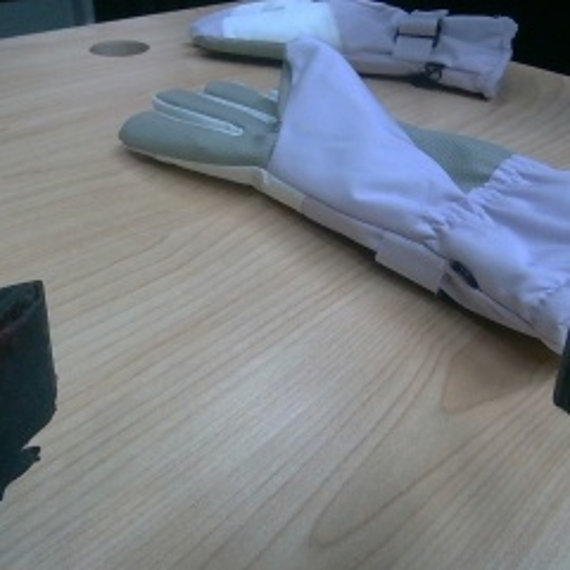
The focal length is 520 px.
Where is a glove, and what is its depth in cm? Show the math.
Position in the image: (435, 48)
Endpoints: (196, 21), (510, 58)
Span in the image = sqrt((510 - 196)**2 + (58 - 21)**2) = 316 px
Physical span ~ 23.7 cm
Depth = focal length * physical span / span in the image = 520 * 23.7 / 316 = 39.0 cm
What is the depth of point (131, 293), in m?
0.19
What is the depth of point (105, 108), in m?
0.33
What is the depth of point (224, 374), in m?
0.16
